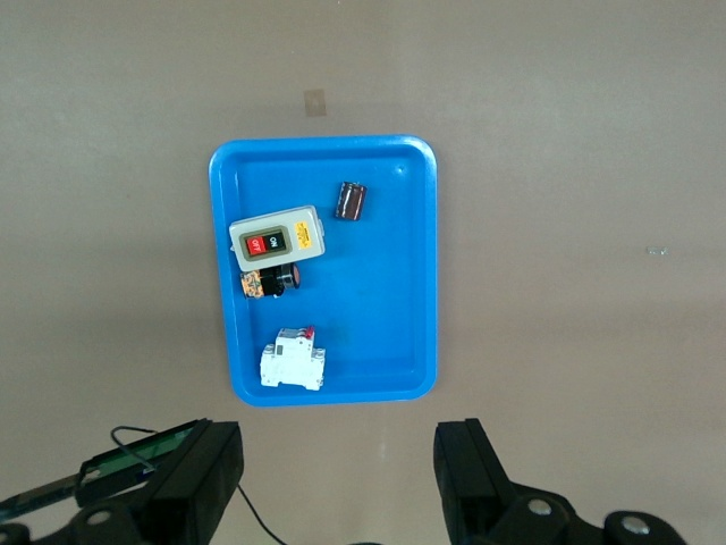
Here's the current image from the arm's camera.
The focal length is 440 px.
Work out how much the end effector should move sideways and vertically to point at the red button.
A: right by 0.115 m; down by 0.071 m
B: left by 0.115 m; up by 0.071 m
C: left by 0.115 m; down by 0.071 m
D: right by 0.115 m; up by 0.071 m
B: left by 0.115 m; up by 0.071 m
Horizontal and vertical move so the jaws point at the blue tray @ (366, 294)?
right by 0.010 m; up by 0.004 m
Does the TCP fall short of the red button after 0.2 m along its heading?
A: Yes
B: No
A: Yes
